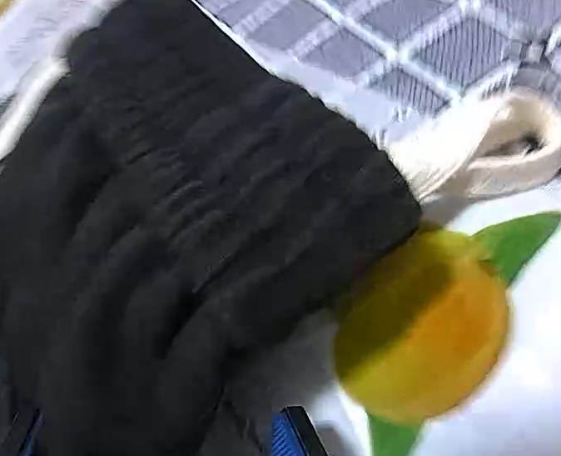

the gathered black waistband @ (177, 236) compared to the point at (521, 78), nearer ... the gathered black waistband @ (177, 236)
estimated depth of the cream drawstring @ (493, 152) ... 141 millimeters
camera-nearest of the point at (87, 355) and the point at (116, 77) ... the point at (87, 355)
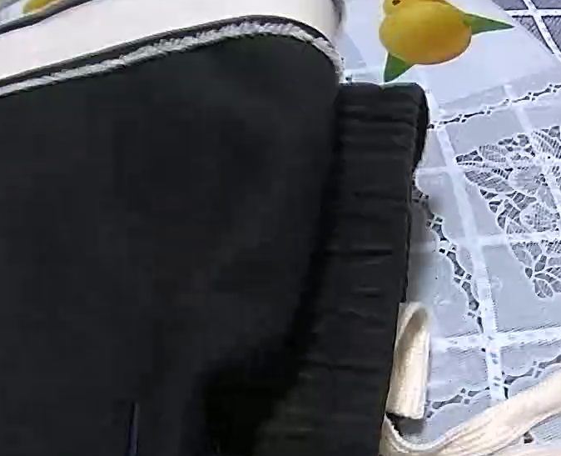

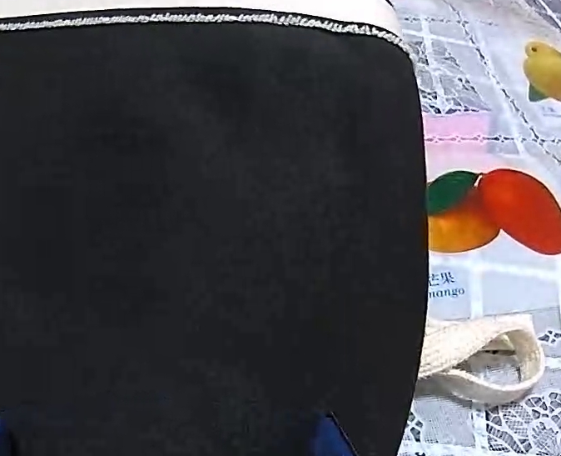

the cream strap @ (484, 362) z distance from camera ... 168 millimeters
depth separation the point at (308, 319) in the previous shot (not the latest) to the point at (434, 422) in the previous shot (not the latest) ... 23 millimeters
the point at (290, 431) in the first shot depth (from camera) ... 105 millimeters
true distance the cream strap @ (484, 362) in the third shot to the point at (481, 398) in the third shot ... 14 millimeters
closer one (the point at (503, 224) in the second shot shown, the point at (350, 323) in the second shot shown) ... the point at (350, 323) in the second shot shown
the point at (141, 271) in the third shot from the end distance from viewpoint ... 122 millimeters
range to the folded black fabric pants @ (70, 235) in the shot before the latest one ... 137 millimeters
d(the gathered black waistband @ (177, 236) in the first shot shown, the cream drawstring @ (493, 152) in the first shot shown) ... 93 millimeters
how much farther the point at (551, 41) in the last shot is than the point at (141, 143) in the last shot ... 186 millimeters
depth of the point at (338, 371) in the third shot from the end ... 134 millimeters
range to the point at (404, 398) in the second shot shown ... 143 millimeters
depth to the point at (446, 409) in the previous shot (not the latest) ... 146 millimeters
